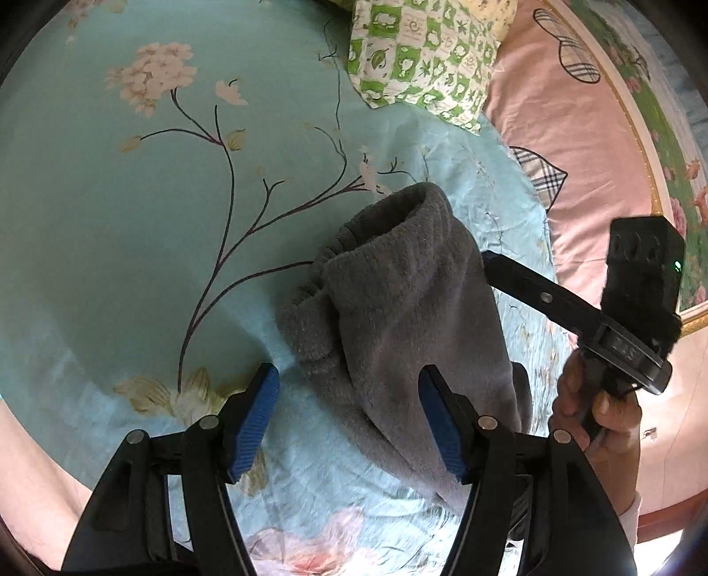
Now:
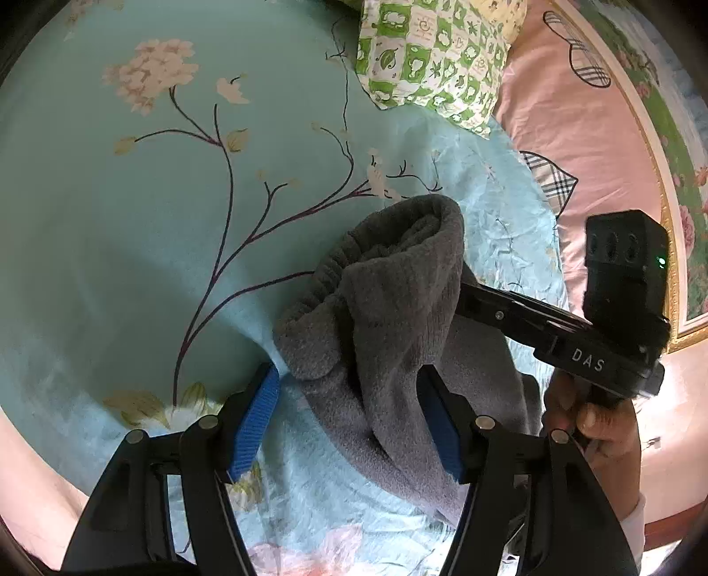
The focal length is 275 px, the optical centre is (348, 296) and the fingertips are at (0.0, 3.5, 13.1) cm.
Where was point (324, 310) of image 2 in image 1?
[322, 297]
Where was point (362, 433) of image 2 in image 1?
[361, 412]
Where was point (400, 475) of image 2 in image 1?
[398, 455]
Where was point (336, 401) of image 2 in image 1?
[335, 381]
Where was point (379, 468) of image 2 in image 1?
[378, 448]
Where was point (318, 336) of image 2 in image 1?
[318, 320]
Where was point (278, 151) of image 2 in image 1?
[275, 150]
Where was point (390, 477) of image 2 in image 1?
[389, 457]
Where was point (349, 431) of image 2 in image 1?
[349, 410]
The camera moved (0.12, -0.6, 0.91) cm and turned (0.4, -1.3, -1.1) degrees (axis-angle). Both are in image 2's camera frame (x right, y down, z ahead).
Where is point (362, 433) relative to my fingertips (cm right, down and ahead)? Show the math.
Match in image 1: (361, 412)
Lens distortion: too large to triangulate
Depth by eye ≈ 11.9 cm
Right of the camera ≈ 0.7 cm
Down from the camera ≈ 6.5 cm
Offset = (right, down, depth) - fingertips = (0.7, 6.5, 11.9) - (0.0, 3.5, 13.1) = (0.7, 3.0, -1.2) cm
Between the fingers? no
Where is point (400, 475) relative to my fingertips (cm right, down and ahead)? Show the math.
Match in image 1: (398, 455)
Lens distortion: too large to triangulate
Depth by eye ≈ 12.0 cm
Right of the camera ≈ 2.7 cm
Down from the camera ≈ 9.4 cm
Offset = (right, down, depth) - fingertips = (2.7, 9.4, 12.0) - (0.0, 3.5, 13.1) = (2.7, 5.9, -1.1) cm
Between the fingers? no
